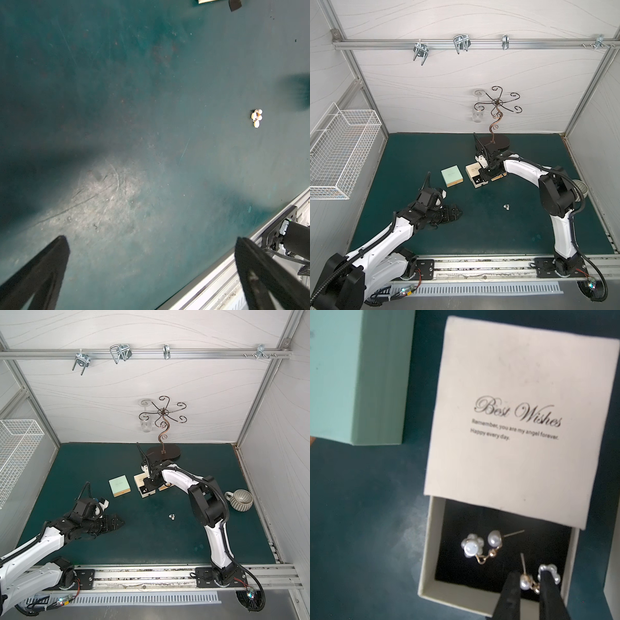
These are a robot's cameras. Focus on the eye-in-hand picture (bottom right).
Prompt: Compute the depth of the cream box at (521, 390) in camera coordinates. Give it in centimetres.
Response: 10 cm, roughly.

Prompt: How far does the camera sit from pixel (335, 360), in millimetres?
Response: Approximately 133 mm.

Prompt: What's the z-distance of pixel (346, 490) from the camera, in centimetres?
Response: I'd estimate 18 cm.

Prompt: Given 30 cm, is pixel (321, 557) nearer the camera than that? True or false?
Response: true

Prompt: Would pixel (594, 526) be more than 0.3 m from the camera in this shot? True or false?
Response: false

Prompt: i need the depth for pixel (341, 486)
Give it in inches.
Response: Its depth is about 7 in.

